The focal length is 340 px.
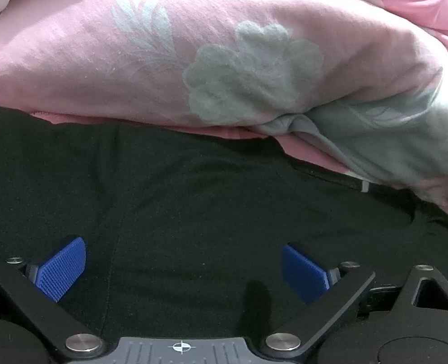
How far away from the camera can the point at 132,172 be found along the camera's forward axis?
0.186 meters

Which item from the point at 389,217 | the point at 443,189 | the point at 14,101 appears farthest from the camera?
the point at 443,189

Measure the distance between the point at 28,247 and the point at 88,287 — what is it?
0.102 ft

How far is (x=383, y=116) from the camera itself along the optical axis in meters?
0.289

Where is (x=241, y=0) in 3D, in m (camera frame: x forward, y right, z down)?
(0.182, 0.013, -0.107)

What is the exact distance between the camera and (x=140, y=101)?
0.206 meters

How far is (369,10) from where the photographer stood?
0.706ft

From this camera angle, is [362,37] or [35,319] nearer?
[35,319]

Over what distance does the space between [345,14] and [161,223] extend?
0.183 m

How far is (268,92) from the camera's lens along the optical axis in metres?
0.244

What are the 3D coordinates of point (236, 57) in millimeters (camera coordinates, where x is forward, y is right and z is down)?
(202, 9, -77)

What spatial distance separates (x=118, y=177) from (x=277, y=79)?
0.131 meters

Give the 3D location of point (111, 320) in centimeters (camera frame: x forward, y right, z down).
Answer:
(12.0, -4.3, 5.5)

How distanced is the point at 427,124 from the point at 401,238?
0.108 m

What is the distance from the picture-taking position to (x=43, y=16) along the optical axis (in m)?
0.161

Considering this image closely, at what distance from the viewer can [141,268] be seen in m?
0.144

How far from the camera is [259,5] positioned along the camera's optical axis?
0.185m

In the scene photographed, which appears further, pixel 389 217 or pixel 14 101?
pixel 389 217

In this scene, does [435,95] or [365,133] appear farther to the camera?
[365,133]

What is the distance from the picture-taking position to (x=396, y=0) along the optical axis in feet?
0.764

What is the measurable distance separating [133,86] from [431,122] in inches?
10.45

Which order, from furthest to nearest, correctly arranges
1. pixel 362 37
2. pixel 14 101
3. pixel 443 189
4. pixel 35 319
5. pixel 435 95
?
pixel 443 189 > pixel 435 95 > pixel 362 37 > pixel 14 101 > pixel 35 319

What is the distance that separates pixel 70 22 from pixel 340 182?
0.261 metres
